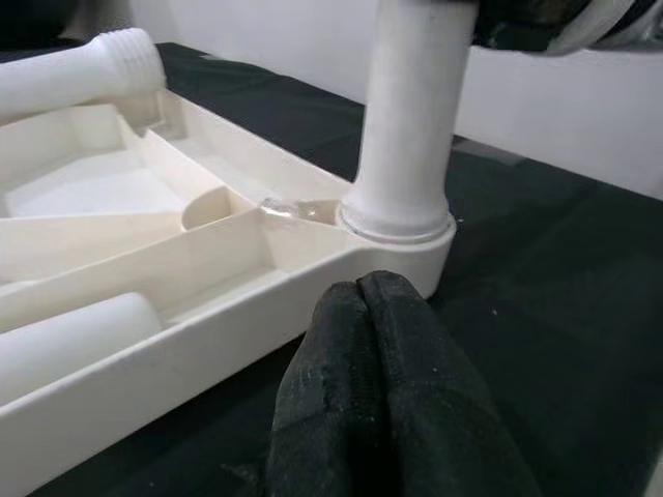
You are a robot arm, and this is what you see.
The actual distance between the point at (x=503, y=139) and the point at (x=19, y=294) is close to 15.6 inches.
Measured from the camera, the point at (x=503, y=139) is 16.1 inches away.
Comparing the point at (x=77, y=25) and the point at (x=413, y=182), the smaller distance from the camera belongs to the point at (x=413, y=182).
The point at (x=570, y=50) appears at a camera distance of 6.5 inches.
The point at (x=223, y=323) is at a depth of 6.3 inches.
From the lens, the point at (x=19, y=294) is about 6.5 inches away.
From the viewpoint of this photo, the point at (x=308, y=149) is 15.0 inches away.
